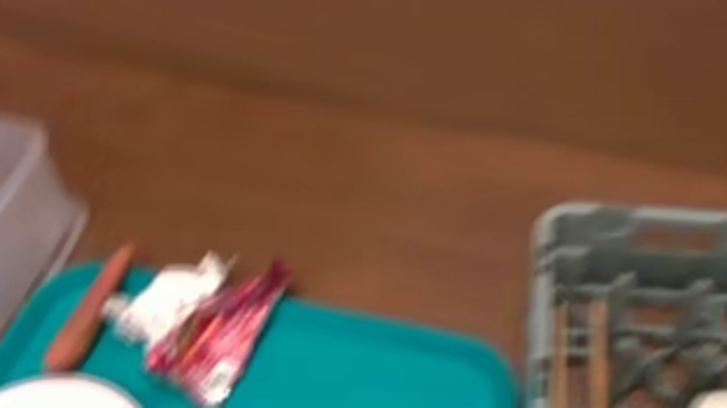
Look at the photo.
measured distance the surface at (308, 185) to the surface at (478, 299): 21.0 centimetres
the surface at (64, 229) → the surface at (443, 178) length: 35.3 centimetres
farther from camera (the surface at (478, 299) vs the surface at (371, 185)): the surface at (371, 185)
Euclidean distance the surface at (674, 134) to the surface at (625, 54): 9.6 centimetres
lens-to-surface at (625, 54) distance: 64.3 centimetres
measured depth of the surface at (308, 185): 73.7 centimetres
